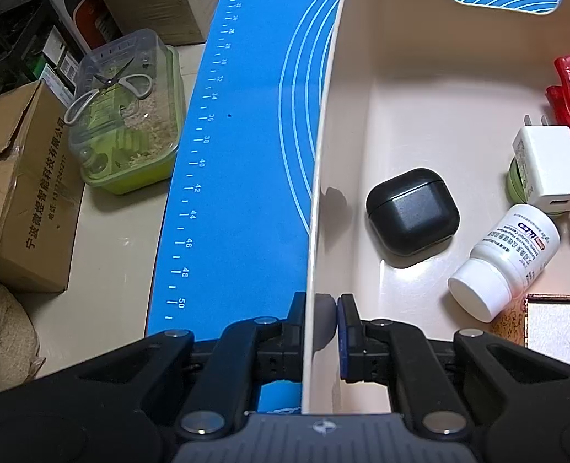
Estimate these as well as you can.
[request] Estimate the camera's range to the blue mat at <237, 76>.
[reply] 30.9 centimeters
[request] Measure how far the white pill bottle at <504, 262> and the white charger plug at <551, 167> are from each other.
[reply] 6.3 centimeters
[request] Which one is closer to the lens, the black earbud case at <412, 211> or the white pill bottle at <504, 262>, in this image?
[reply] the white pill bottle
